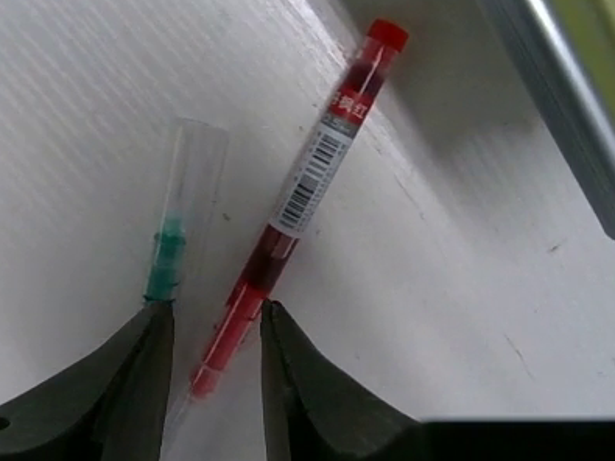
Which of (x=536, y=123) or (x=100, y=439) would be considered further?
(x=536, y=123)

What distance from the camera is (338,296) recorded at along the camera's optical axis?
0.575ft

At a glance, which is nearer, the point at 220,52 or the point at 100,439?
the point at 100,439

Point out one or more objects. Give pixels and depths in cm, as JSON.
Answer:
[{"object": "green pen", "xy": [170, 245], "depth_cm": 16.7}]

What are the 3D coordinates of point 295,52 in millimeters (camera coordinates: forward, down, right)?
(157, -45, -3)

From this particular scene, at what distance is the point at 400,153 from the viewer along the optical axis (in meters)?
0.17

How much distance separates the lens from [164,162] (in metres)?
0.16

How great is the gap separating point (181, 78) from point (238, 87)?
15 mm

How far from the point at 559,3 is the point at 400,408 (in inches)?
5.13

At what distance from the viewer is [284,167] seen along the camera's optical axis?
6.48 inches

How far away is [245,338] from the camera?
0.574 ft

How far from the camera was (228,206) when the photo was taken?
16.6cm

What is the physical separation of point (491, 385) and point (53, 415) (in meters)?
0.14

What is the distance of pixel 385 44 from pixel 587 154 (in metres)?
0.07

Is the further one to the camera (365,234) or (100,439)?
(365,234)

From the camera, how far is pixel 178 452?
0.19 metres

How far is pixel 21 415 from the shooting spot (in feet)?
0.25

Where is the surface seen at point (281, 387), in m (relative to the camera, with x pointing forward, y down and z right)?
(0.104, 0.027, -0.005)
